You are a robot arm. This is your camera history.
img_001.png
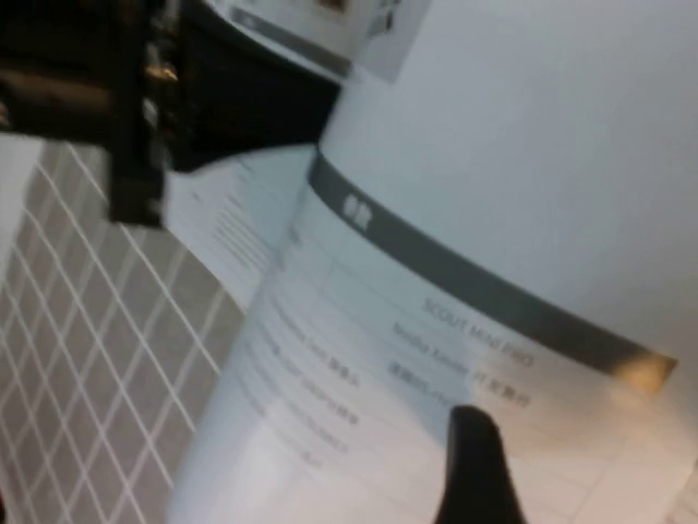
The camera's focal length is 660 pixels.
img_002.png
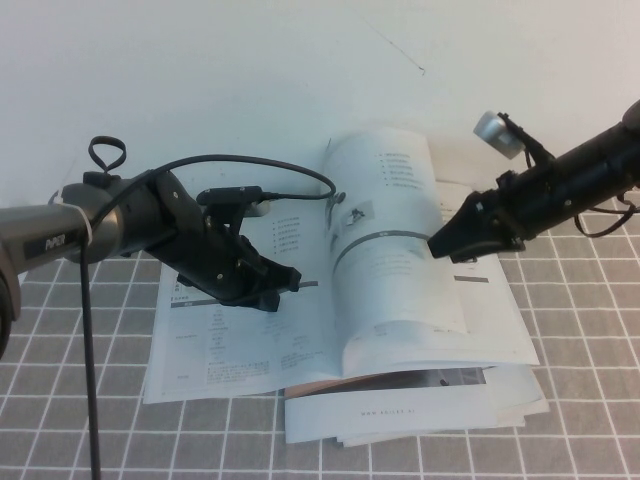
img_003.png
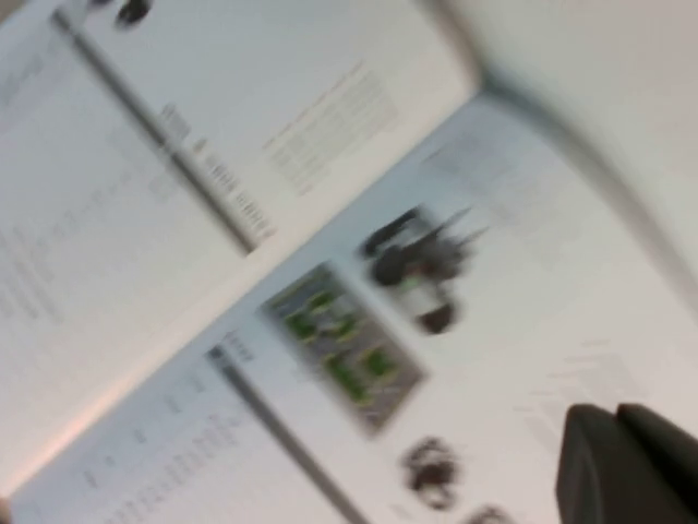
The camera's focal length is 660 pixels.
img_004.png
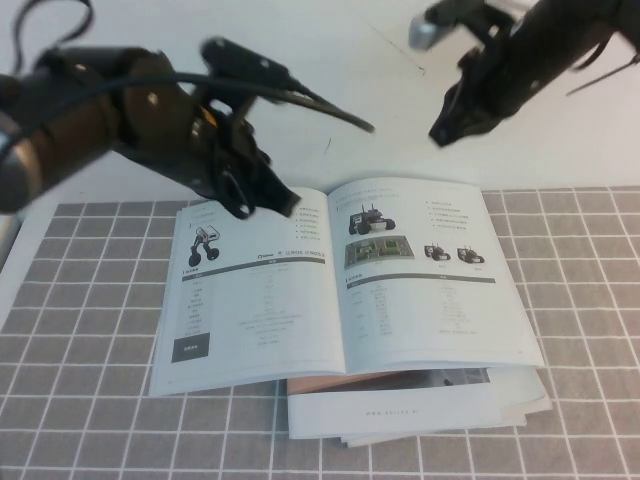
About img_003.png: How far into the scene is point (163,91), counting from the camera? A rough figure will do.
Around 31 centimetres
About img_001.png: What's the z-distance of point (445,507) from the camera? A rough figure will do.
Around 9 centimetres
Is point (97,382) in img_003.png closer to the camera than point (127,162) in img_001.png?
No
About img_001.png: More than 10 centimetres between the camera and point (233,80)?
Yes
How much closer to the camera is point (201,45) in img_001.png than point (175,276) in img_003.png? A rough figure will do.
5 centimetres
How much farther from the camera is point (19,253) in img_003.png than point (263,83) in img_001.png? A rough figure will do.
4 centimetres
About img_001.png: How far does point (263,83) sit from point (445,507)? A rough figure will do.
Around 21 centimetres
